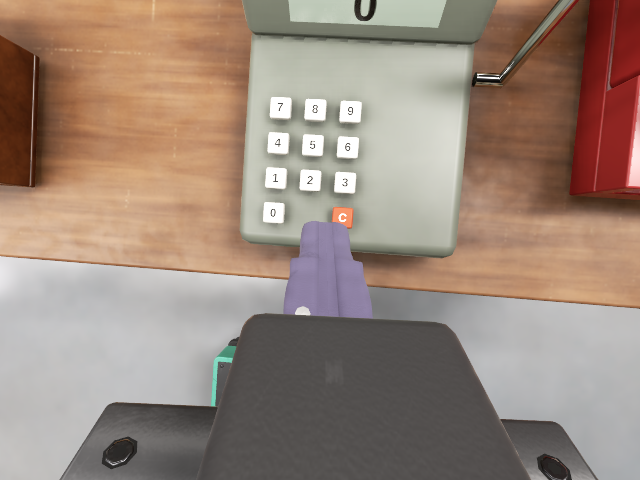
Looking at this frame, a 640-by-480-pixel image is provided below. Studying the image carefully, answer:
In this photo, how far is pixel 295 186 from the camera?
0.999 feet

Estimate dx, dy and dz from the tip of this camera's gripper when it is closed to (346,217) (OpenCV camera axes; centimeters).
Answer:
(2.1, -1.8, 12.5)

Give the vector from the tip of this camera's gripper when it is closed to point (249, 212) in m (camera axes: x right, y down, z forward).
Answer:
(-0.065, -0.023, 0.139)

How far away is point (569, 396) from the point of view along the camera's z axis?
1204 mm

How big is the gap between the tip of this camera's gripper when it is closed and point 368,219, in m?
0.141

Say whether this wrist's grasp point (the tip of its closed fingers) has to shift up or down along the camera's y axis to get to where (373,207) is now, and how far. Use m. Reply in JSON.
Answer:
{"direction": "up", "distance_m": 0.027}

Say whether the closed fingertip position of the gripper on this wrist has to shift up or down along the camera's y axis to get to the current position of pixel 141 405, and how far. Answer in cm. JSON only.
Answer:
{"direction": "down", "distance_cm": 3.0}

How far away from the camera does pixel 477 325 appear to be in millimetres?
1211

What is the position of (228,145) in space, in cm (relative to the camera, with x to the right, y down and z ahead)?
(-9.8, -10.1, 36.6)

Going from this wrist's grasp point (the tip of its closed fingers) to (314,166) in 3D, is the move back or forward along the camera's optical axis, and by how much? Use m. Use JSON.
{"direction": "forward", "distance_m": 0.134}

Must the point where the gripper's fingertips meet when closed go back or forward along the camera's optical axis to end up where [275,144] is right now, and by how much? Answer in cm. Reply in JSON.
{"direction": "forward", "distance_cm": 12.5}

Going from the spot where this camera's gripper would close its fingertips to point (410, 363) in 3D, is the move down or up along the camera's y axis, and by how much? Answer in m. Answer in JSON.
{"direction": "down", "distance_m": 0.017}

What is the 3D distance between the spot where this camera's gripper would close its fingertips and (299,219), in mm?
139

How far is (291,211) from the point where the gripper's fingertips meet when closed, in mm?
142

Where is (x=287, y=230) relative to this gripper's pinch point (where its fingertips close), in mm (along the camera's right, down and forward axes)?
(-31, -7, 138)

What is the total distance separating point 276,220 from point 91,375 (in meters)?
1.401

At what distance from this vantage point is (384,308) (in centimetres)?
122.6

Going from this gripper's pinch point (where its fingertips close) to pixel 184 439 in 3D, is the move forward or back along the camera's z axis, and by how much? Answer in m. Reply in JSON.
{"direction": "back", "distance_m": 0.114}

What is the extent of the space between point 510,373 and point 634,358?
421mm

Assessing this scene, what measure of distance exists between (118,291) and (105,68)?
1110mm
